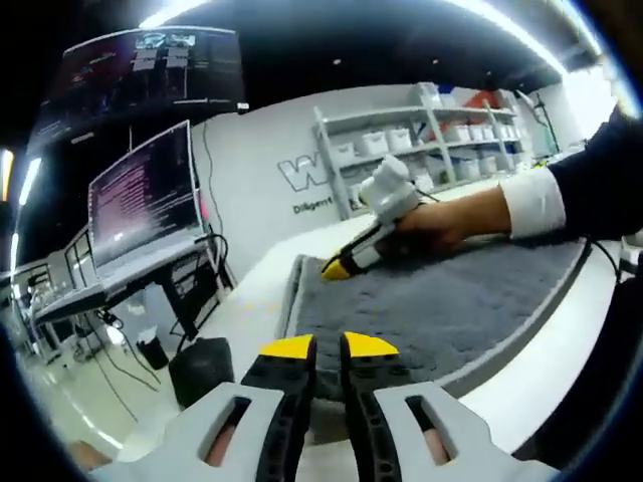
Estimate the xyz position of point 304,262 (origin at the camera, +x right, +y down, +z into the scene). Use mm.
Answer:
(-35, 40, 367)

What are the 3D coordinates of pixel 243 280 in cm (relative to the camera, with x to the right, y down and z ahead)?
(-20.6, 10.4, 50.7)

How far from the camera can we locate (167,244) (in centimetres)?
29.9

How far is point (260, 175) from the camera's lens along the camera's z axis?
2.72 m

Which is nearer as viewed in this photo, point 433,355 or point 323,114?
point 433,355

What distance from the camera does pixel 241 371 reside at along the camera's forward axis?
0.16m

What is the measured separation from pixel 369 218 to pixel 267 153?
228.7 cm

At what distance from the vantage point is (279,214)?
2.82 meters

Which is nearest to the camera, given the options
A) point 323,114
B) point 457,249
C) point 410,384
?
point 410,384

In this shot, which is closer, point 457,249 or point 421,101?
point 457,249

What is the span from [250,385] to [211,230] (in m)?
2.88

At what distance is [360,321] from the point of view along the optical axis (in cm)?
17.5

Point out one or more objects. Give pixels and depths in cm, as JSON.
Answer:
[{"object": "laptop", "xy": [146, 196], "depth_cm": 29.3}, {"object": "towel", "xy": [442, 306], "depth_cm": 15.5}]

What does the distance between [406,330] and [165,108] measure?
1.792ft

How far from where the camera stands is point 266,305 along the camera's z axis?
0.30 meters

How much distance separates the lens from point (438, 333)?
0.12m

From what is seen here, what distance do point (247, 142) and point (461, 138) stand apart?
3.09 m

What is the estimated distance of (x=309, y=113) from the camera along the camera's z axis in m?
2.72
